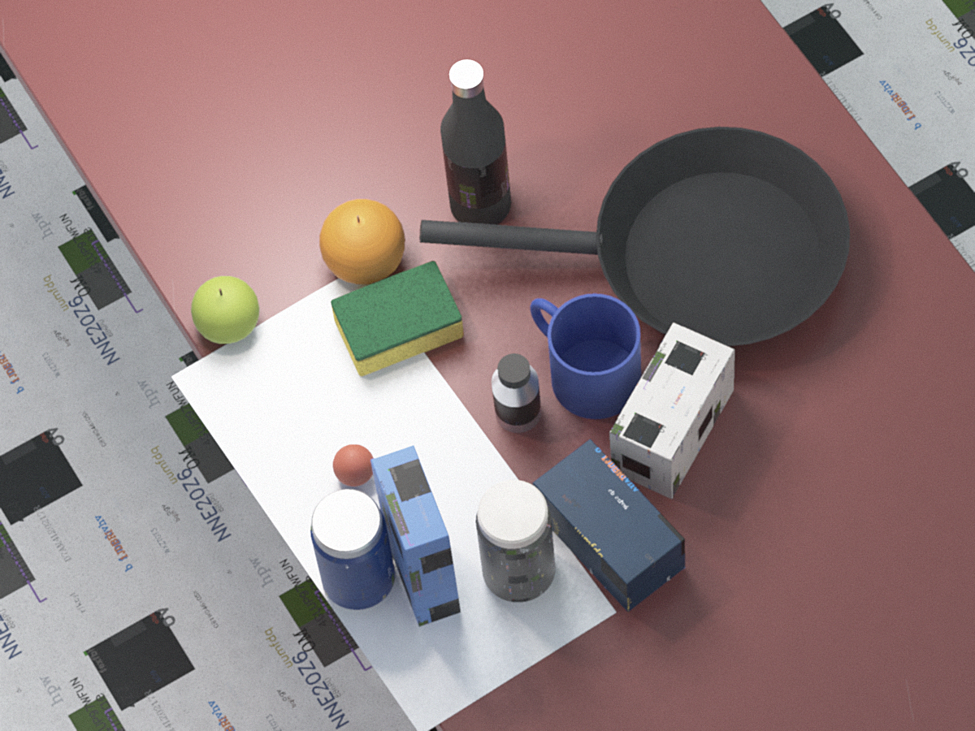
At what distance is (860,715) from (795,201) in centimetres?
53.1

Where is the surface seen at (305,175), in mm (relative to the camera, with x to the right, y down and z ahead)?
(-178, -186, 3298)

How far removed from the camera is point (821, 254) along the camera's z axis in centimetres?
321.7

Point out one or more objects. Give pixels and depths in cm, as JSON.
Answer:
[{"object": "ball", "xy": [353, 464], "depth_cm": 310.5}, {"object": "sponge", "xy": [397, 318], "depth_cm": 317.4}]

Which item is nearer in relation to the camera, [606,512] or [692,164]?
[606,512]

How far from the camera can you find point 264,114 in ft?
10.937

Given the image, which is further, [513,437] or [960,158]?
[960,158]

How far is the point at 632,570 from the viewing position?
9.881ft

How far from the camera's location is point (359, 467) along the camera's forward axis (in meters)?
3.106

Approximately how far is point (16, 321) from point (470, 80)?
126.4cm

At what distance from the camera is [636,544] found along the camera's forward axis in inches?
119.03

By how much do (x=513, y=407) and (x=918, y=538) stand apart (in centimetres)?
39.0

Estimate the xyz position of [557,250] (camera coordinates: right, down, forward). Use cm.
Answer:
(6.7, -10.9, 319.6)

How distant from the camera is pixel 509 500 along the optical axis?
297.7cm

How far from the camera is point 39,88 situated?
336.2 cm

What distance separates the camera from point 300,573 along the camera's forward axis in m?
3.995

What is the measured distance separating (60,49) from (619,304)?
0.667m
